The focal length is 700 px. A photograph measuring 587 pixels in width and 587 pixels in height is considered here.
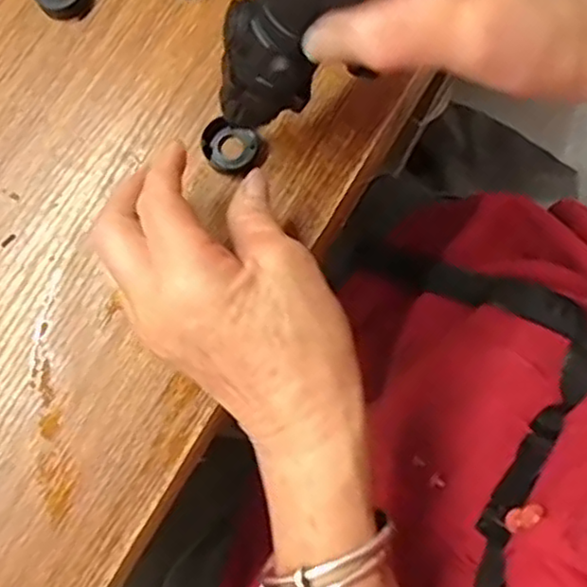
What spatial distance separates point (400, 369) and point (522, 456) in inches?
5.09

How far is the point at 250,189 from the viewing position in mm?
324

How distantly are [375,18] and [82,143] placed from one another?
0.199 meters

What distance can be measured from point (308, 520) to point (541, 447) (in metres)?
0.146

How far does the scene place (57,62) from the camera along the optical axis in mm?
386

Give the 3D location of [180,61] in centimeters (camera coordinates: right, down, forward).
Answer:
(-6.3, -12.9, 38.2)

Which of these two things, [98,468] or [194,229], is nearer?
[194,229]

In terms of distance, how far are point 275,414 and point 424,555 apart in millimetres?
147

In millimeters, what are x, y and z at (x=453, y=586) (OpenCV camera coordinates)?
(81, 149, 369)

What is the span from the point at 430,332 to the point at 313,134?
0.599ft

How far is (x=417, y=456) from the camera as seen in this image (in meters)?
0.421

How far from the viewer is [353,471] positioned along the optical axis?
0.293m

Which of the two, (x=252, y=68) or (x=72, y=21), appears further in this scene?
(x=72, y=21)

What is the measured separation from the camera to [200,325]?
276 mm

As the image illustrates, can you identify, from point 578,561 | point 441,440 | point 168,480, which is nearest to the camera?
point 578,561

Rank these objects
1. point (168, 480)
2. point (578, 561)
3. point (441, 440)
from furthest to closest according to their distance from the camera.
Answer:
point (441, 440) > point (168, 480) > point (578, 561)

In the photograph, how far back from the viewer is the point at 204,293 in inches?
10.79

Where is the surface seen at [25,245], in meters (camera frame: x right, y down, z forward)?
(-0.144, -0.026, 0.373)

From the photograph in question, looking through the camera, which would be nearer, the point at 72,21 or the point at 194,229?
the point at 194,229

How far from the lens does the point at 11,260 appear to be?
1.218ft

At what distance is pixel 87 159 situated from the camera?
1.240 feet

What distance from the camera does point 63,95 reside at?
0.383m
